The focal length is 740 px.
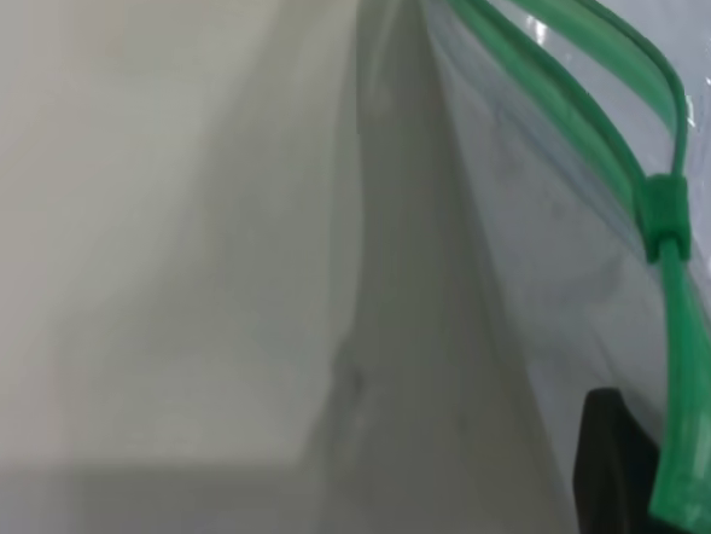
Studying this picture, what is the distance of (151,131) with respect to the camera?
0.197 m

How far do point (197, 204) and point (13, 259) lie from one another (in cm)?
4.6

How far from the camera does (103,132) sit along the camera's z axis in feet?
0.633

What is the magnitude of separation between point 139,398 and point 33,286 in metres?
0.036

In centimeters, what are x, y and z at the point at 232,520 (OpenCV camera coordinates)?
(-3.0, 6.1, 18.0)

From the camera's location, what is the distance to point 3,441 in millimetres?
169

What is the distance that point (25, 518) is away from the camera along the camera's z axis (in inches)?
6.58

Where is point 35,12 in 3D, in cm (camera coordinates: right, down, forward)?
(-8.3, -6.6, 19.7)

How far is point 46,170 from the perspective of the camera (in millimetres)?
186

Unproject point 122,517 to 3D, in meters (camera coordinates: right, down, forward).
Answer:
(-0.054, 0.058, 0.174)

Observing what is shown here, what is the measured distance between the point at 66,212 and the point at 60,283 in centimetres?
1.8

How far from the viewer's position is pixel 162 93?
0.658ft

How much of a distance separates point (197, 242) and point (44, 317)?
0.041 meters

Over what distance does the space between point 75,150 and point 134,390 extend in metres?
0.063

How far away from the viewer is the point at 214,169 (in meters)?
0.201

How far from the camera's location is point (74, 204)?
18.6cm

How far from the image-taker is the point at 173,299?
0.620 ft

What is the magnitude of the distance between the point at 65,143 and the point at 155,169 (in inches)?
0.87
